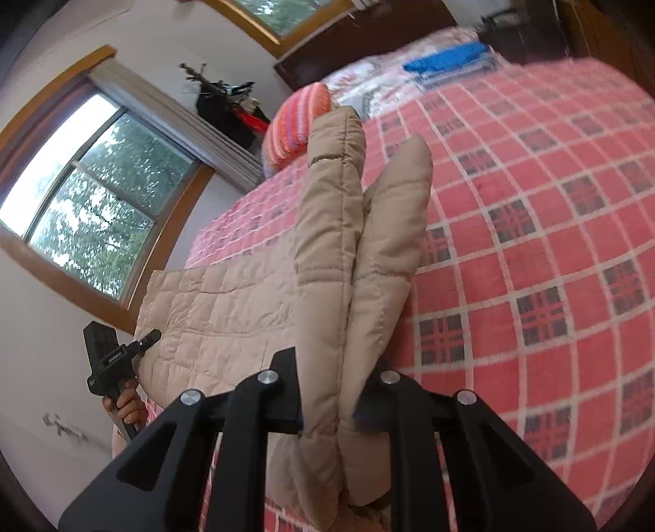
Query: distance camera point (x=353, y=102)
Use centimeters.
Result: ~134.1 centimeters.
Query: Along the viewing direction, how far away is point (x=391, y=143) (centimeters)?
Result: ~36.3 centimeters.
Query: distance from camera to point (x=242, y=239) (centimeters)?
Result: ~56.5 centimeters.
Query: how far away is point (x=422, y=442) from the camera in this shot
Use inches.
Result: ~2.0 inches.
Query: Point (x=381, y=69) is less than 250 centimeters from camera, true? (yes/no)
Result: Yes.
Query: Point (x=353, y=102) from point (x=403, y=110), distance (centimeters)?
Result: ~121.3 centimeters.
